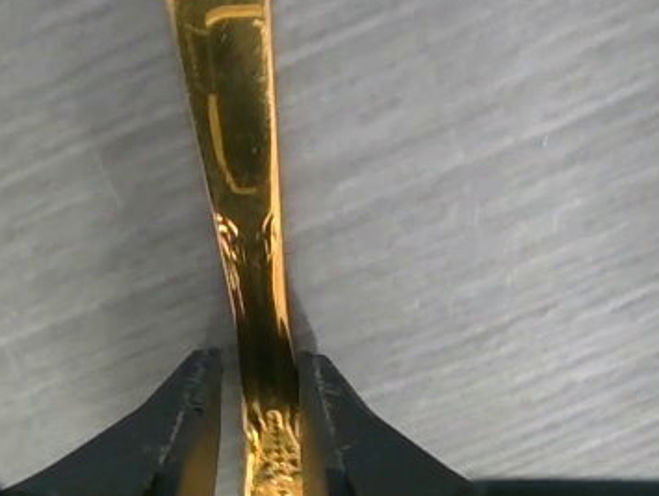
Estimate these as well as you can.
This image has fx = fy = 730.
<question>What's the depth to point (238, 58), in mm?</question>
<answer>Somewhere near 132 mm.</answer>
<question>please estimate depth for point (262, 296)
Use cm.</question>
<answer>Roughly 14.4 cm.</answer>
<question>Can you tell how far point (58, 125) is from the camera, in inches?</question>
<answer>That's 5.3 in.</answer>
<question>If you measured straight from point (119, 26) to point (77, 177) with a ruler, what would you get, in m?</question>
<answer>Best guess: 0.029 m.</answer>
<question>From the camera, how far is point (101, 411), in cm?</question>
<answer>The depth is 14.9 cm.</answer>
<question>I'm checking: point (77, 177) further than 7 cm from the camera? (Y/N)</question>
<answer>Y</answer>
